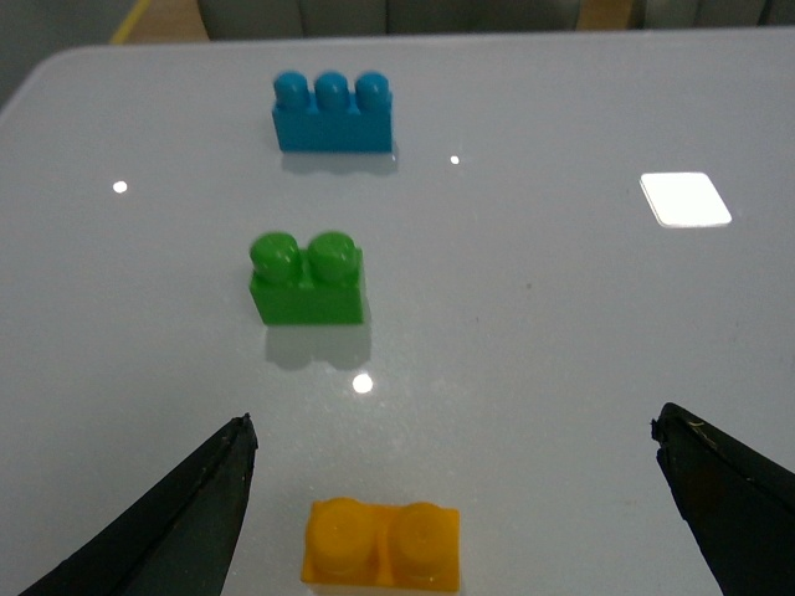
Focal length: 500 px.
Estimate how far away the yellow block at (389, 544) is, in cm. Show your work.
Physical span: about 5.8 cm
Edges: (305, 540), (459, 549)
Span in the image = sqrt((459 - 305)^2 + (549 - 540)^2) = 154 px
Depth = focal length * physical span / span in the image = 500 * 5.8 / 154 = 18.8 cm
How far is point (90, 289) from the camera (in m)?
0.339
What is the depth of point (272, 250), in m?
0.275
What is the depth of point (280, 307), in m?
0.300
